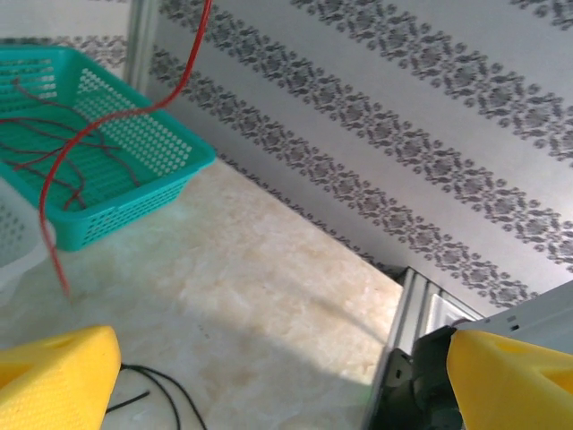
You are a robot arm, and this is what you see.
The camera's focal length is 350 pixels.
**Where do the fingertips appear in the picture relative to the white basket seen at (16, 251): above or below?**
The fingertips appear below the white basket seen at (16, 251) in the picture.

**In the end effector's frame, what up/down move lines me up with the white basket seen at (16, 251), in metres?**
In the tool frame, the vertical correction needed to align with the white basket seen at (16, 251) is 0.113 metres down.

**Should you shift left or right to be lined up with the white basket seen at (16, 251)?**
The white basket seen at (16, 251) is positioned to the gripper's left.

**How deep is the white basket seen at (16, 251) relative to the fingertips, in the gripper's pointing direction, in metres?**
Measured along the approach axis, the fingertips are short of the white basket seen at (16, 251) by 0.230 metres.

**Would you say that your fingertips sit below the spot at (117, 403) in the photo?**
No.

